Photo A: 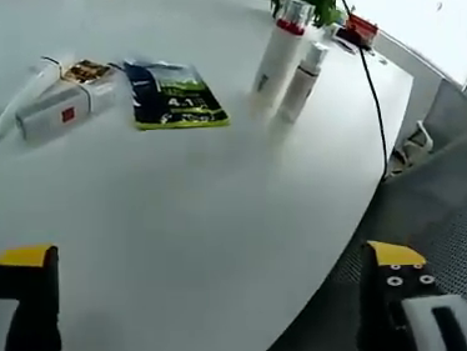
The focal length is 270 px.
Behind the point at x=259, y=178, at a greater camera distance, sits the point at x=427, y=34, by 134 centimetres.
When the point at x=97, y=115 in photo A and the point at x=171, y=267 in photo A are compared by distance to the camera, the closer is the point at x=171, y=267 in photo A.
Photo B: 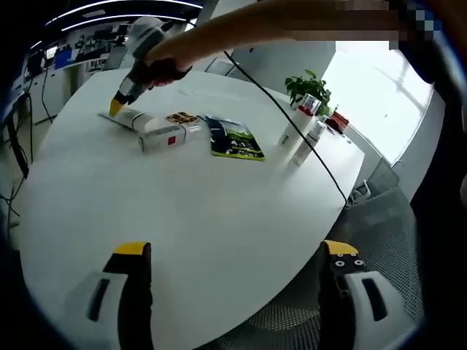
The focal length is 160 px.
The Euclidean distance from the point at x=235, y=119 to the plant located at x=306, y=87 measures 79 centimetres.
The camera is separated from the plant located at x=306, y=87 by 87 centimetres.
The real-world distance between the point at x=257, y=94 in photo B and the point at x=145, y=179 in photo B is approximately 89 centimetres.
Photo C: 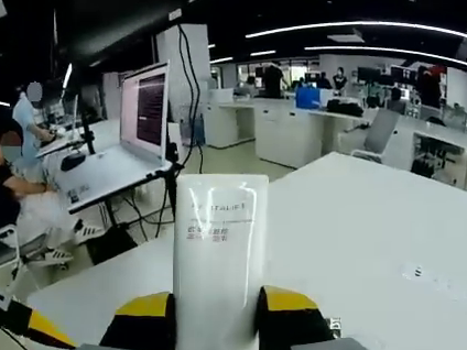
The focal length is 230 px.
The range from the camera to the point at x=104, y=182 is 48 centimetres.
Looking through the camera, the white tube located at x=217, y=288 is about 10 centimetres away.
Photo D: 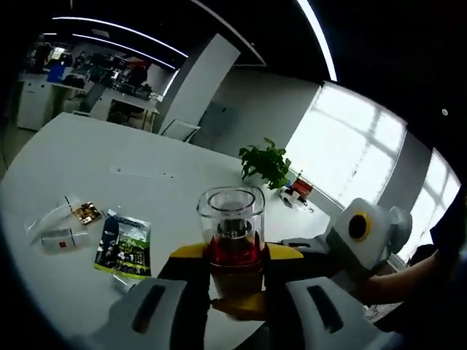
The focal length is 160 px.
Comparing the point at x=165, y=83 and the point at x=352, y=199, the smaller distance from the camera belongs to the point at x=352, y=199.
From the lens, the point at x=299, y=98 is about 242 centimetres away.
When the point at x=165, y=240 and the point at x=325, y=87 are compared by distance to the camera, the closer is the point at x=165, y=240.
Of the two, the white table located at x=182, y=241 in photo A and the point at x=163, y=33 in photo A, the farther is the point at x=163, y=33 in photo A.
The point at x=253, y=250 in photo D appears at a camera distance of 9 centimetres.
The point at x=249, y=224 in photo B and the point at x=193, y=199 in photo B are 8 centimetres apart.
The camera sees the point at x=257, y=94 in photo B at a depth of 87 centimetres.
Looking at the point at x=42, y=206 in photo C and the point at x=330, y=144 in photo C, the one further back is the point at x=330, y=144 in photo C.
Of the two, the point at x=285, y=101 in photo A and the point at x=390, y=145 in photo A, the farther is the point at x=390, y=145 in photo A.
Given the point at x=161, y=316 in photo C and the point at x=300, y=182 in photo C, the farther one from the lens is the point at x=300, y=182 in photo C.
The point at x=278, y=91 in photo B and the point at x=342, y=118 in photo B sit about 161 centimetres from each other.
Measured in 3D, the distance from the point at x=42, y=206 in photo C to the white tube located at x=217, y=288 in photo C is 152 centimetres.
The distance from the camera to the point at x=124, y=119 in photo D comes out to 267 centimetres.
